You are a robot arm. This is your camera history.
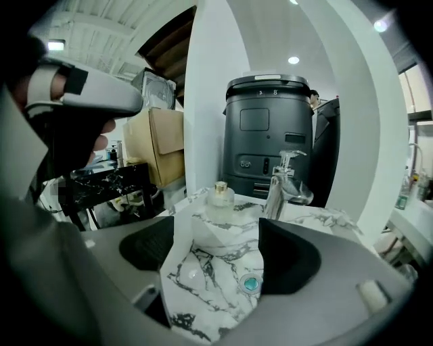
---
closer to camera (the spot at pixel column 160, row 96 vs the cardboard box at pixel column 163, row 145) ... cardboard box at pixel column 163, row 145
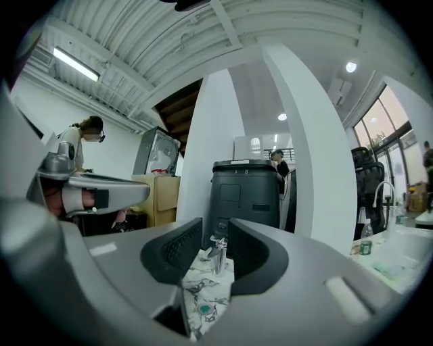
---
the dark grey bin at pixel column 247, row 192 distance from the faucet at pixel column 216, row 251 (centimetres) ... 47.7
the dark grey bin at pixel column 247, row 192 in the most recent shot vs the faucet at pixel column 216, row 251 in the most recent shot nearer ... faucet
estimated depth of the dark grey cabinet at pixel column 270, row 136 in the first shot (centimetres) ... 48.3
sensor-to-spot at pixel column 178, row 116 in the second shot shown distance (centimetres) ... 189.5
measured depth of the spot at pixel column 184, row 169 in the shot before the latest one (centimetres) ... 73.2
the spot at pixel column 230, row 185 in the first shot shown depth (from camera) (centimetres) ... 65.7
